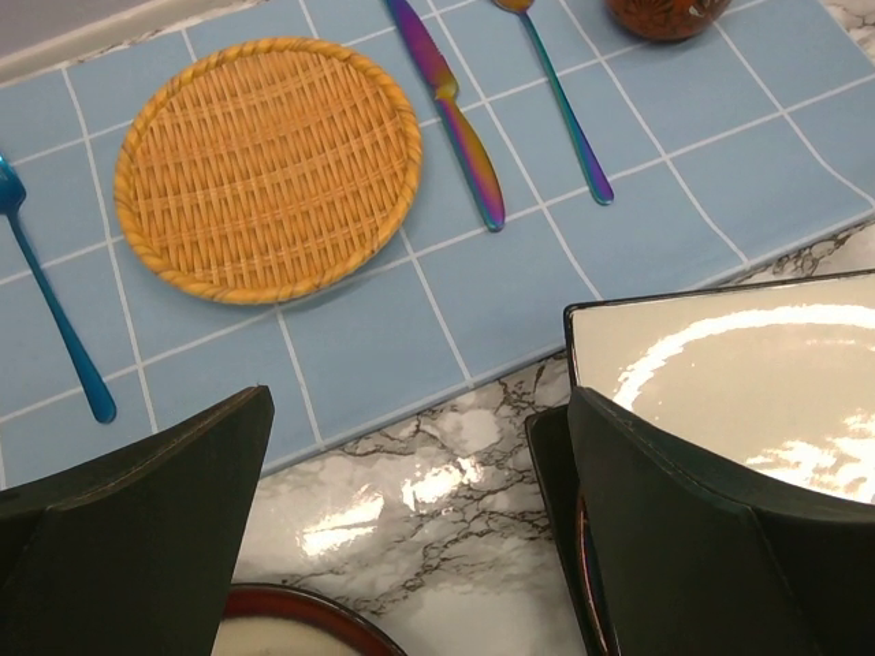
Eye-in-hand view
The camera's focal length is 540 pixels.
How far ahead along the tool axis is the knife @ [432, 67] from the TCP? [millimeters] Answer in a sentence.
Counting only the direction the gripper points, the knife @ [432, 67] is ahead of the jaw tips by 272 mm.
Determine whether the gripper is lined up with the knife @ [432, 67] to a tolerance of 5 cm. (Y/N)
Y
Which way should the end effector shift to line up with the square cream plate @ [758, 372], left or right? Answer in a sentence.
To bring the tool in line with the square cream plate @ [758, 372], nudge it right.
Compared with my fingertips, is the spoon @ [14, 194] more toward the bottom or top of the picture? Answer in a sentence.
The spoon @ [14, 194] is closer to the top edge than the fingertips.
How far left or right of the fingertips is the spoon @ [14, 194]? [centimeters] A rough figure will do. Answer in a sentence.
The lateral offset of the spoon @ [14, 194] from the gripper fingertips is 26 cm left.
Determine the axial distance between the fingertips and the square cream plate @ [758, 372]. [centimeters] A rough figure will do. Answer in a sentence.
Only counting the approach direction, the square cream plate @ [758, 372] is forward of the fingertip plane by 5 cm.
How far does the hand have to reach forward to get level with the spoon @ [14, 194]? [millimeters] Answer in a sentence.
Measured along the approach axis, the fingertips are short of the spoon @ [14, 194] by 196 mm.
